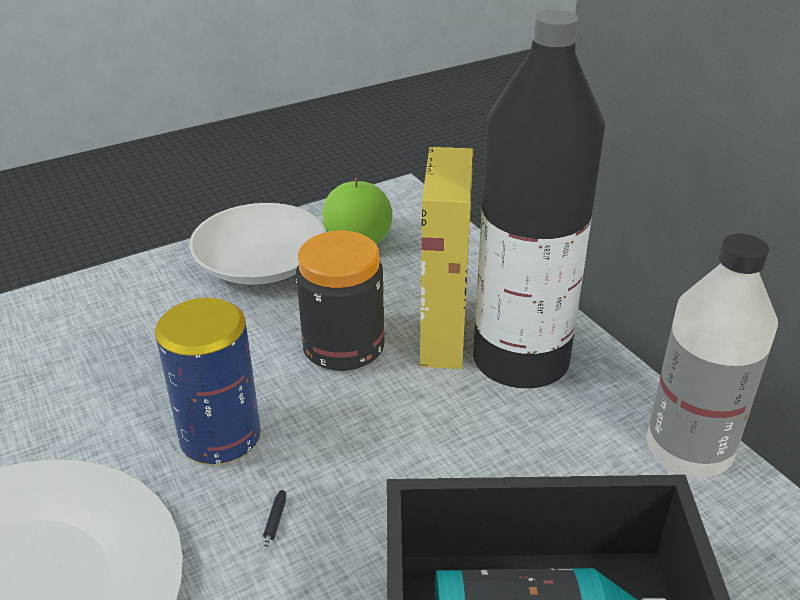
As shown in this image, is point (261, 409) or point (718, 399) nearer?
point (718, 399)

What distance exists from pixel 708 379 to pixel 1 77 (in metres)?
2.365

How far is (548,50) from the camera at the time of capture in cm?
61.3

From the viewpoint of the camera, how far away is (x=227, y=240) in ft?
3.081

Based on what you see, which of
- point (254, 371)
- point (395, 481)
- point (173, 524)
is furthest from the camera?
point (254, 371)

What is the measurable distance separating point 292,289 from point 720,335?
432mm

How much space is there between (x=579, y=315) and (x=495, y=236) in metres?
0.196

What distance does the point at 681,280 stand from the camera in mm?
1074

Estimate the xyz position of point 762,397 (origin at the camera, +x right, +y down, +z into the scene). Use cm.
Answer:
(42.0, 11.3, 101.7)

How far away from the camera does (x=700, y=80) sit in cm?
95.1

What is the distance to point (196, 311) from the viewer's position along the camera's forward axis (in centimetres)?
65.6

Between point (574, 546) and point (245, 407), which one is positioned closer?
point (574, 546)

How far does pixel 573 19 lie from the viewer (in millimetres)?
609

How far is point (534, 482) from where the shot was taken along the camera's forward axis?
0.583 metres

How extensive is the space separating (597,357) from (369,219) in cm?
26.9

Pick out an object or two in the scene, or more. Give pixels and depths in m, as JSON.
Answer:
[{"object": "can", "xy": [209, 379], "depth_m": 0.639}, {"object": "jar", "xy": [340, 300], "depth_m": 0.730}]

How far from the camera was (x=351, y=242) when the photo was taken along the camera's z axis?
756 millimetres

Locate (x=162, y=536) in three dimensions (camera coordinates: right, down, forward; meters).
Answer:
(-0.169, 0.168, 0.625)
